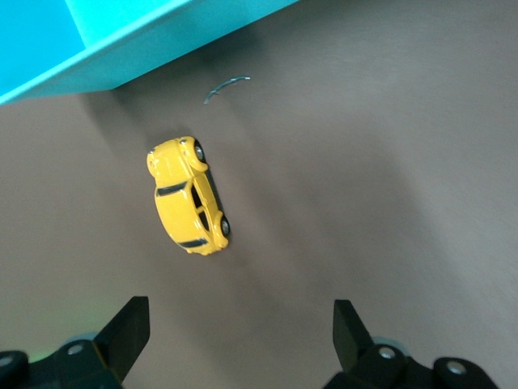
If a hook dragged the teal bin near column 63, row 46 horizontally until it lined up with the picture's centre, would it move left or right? right
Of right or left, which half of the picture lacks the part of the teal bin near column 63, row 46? right
